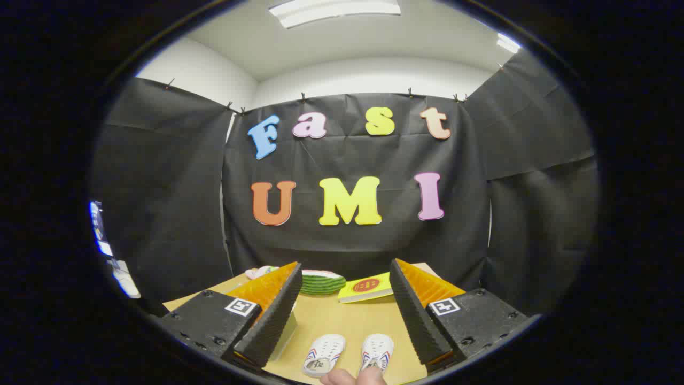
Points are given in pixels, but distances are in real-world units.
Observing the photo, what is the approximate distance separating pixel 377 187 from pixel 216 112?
4.405ft

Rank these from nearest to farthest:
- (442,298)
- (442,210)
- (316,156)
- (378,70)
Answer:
(442,298), (442,210), (316,156), (378,70)

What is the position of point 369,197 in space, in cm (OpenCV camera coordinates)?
(12.2, 1.9, 92.7)

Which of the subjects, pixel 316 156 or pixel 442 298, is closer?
pixel 442 298

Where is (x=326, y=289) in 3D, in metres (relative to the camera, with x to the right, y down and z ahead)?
(-0.089, 0.478, 0.647)

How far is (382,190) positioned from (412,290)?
33.31 inches

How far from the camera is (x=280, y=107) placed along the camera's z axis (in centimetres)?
108.0

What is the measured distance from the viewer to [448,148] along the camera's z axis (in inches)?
34.32

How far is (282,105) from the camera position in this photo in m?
1.080

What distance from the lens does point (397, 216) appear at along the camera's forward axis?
35.02 inches

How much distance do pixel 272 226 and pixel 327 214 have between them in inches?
14.31

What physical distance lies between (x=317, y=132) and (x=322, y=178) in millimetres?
345

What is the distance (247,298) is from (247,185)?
44.89 inches

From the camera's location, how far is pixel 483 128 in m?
0.775

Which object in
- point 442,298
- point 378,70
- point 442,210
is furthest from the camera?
point 378,70

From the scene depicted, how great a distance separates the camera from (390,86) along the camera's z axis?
3.785 feet

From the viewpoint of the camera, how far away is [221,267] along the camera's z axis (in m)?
0.921

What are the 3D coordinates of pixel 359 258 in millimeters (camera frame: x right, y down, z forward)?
(69, 405, 889)

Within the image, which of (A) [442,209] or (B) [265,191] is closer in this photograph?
(A) [442,209]

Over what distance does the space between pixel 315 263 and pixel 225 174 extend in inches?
36.89

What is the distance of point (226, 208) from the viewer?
39.57 inches

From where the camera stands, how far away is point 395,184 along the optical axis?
91.6 centimetres

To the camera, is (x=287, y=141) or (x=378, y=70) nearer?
(x=287, y=141)
